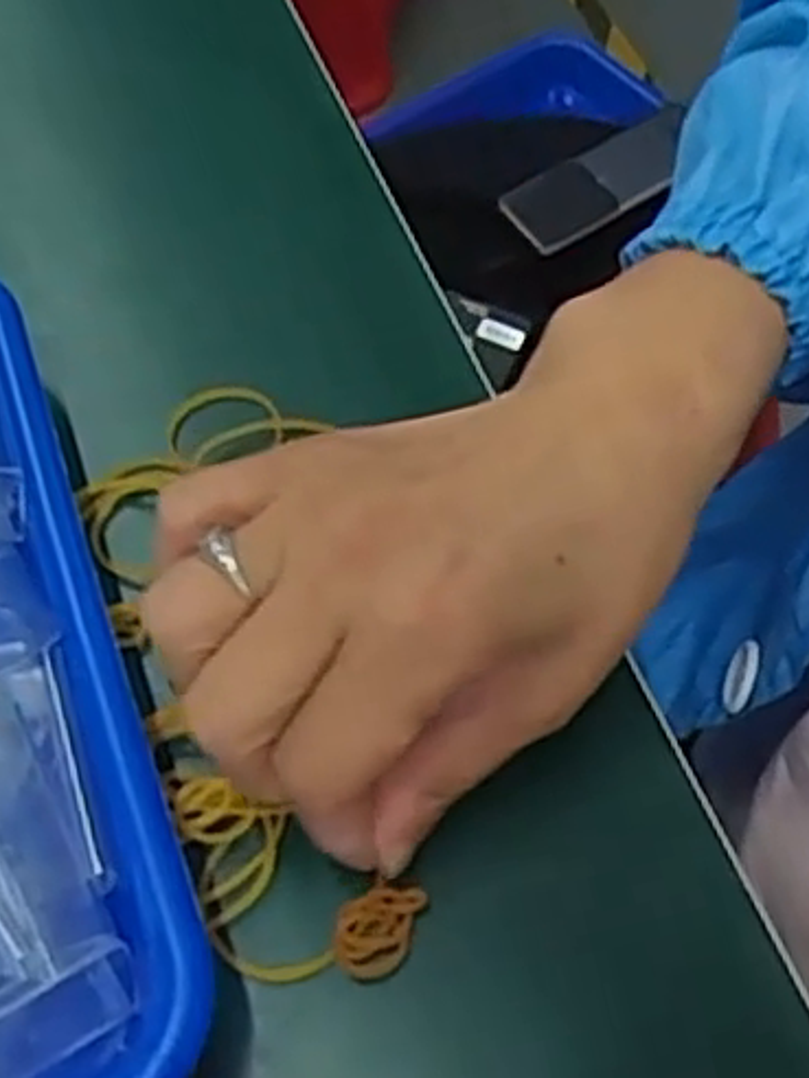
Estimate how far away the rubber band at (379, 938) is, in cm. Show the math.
Edge pixels: (379, 881), (379, 980)
Actual size ≈ 2.2 cm
Size in the image = 980 - 881 = 99 px
Focal length ≈ 1310 px
Depth = focal length · actual size / size in the image = 1310 · 2.2 / 99 = 29.1 cm
